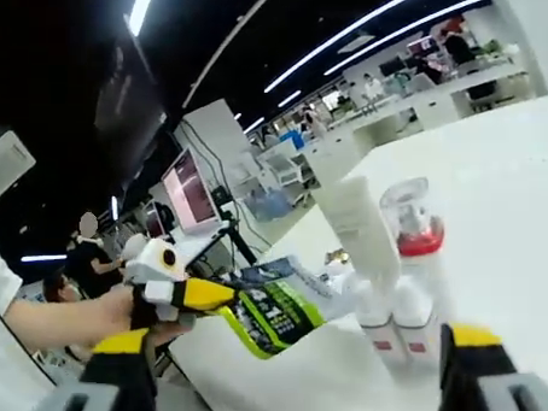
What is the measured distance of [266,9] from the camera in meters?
2.668

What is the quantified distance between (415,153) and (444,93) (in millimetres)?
1687

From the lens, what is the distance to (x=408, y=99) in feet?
8.326

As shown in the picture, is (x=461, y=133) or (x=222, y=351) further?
(x=461, y=133)

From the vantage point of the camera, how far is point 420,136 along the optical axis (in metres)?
0.892

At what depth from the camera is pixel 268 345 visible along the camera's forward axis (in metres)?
0.174

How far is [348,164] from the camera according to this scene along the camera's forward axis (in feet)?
8.947

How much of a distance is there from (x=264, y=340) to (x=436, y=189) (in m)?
0.478

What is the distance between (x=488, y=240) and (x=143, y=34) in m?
3.143

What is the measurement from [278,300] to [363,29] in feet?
18.480

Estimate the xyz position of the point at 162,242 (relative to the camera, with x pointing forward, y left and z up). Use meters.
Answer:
(0.311, 0.149, -0.048)

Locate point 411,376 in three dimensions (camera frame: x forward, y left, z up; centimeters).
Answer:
(17.5, -12.8, -16.5)

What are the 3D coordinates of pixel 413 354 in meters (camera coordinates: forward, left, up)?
(0.164, -0.117, -0.128)

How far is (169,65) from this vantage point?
9.616 feet

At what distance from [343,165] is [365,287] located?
9.019 ft

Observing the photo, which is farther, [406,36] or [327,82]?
[327,82]

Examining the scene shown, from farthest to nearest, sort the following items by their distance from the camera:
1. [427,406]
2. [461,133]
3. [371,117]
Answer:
[371,117] → [461,133] → [427,406]

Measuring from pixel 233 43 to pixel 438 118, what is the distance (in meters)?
3.086

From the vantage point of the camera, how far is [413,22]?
348.3cm

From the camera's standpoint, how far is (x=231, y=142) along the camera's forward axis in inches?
178.94

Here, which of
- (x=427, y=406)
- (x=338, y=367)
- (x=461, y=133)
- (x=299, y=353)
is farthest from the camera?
(x=461, y=133)

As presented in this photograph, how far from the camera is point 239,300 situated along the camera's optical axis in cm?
20.6

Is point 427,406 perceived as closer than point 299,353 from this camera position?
Yes
